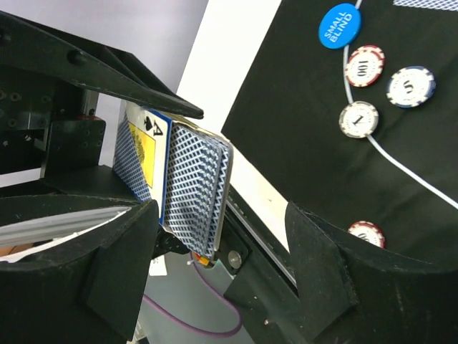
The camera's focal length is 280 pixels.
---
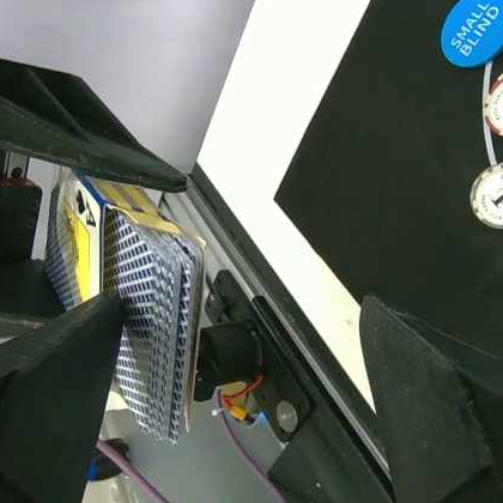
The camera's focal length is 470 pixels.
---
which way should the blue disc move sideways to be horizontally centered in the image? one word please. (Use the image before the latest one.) left
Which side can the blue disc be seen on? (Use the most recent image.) right
